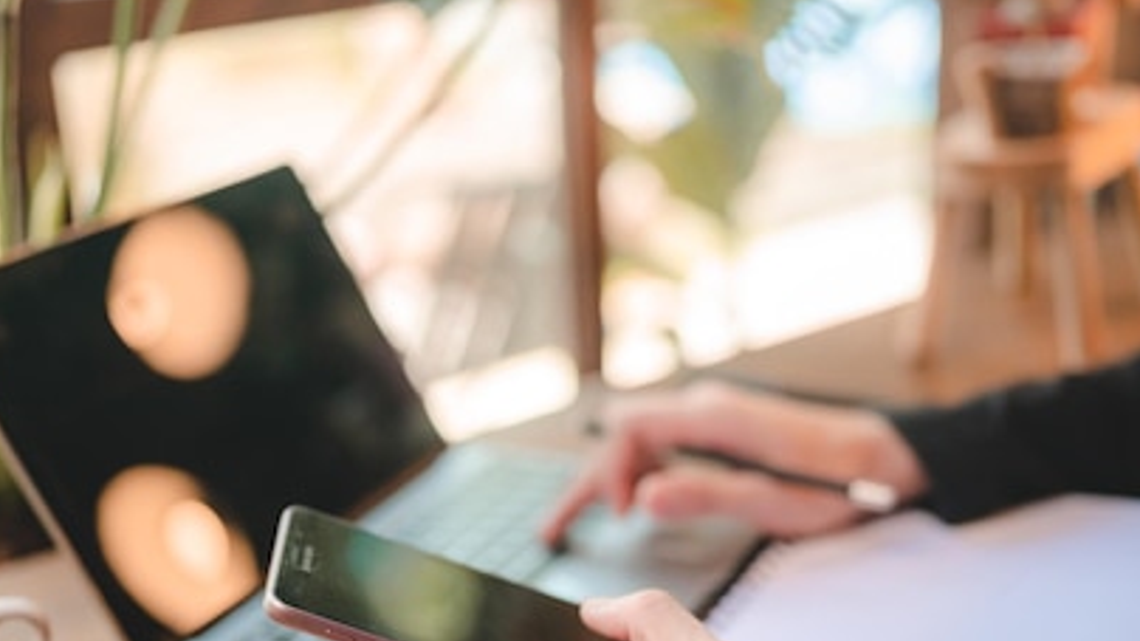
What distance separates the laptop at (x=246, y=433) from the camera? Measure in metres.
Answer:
0.882 m.
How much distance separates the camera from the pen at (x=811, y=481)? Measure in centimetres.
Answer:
92.7 cm.
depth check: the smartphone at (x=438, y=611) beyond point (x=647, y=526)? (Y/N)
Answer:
N.
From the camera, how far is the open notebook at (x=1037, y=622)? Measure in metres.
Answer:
0.832 m.
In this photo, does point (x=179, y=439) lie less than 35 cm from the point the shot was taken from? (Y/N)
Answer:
N.
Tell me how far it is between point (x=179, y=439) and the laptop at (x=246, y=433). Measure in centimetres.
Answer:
3.9 cm.
